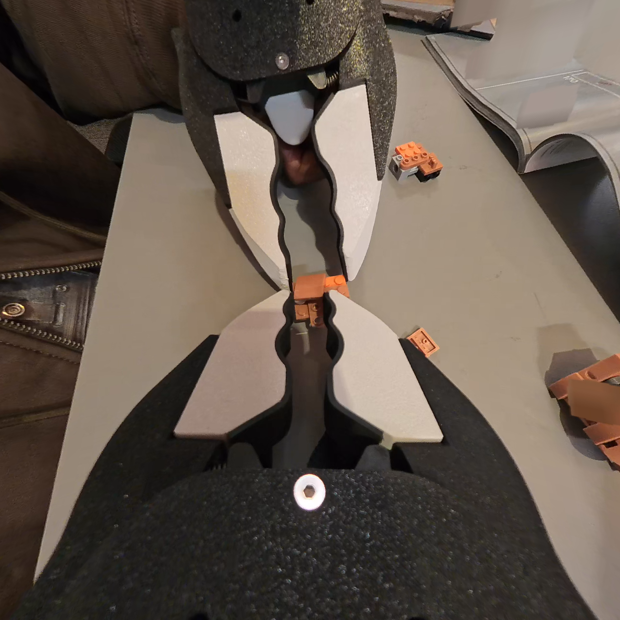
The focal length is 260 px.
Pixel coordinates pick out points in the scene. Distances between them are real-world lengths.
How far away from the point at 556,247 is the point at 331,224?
164 millimetres

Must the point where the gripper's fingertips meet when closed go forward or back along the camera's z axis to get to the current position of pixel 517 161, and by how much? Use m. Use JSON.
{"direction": "forward", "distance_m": 0.072}

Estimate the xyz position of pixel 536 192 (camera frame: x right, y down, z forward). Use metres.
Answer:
(0.179, -0.093, 0.206)

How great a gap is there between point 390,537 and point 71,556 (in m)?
0.055

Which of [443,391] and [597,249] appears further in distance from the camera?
[597,249]

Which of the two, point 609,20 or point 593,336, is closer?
point 593,336

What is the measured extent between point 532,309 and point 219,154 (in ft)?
0.689

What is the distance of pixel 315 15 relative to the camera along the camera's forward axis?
0.106 meters

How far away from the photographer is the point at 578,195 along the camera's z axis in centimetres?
20.5

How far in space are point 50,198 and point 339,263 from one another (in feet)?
0.753

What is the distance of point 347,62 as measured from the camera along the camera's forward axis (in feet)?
0.376

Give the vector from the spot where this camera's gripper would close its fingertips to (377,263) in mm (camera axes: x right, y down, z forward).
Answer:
(48, -25, 38)

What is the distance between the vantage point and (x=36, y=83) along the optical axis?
8.77 inches

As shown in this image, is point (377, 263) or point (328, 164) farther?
point (377, 263)

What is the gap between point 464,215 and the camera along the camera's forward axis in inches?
7.78

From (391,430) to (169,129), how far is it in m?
0.282

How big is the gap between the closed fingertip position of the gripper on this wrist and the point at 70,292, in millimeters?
177

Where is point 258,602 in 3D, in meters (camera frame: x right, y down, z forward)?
(-0.008, 0.043, 0.038)

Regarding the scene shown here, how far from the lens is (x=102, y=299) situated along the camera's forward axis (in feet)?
0.560

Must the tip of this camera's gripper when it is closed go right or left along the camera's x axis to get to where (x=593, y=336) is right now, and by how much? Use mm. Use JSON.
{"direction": "right", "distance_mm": 181}

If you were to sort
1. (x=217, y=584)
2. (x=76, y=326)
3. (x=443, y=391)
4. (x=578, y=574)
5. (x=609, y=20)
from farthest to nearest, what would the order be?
(x=609, y=20) → (x=76, y=326) → (x=578, y=574) → (x=443, y=391) → (x=217, y=584)

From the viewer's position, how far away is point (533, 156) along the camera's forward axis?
19.8cm

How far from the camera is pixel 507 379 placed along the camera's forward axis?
15.7cm

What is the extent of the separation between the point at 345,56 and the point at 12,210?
9.00 inches

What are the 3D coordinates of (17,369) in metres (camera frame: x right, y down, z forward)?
(-0.171, 0.035, 0.152)

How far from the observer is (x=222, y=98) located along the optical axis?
0.118m

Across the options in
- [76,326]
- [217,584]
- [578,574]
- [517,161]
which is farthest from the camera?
[517,161]
